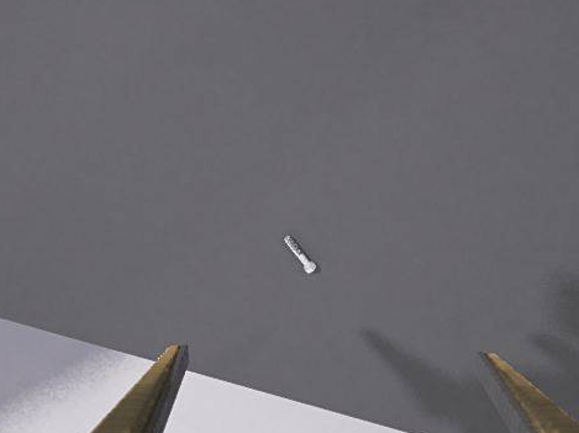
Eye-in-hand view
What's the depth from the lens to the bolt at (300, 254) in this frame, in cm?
19.0 cm
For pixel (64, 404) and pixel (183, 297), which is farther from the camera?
pixel (64, 404)
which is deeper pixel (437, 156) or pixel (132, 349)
pixel (132, 349)
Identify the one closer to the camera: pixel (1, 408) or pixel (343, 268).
pixel (343, 268)
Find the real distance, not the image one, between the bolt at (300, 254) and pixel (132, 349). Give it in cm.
11.9 cm
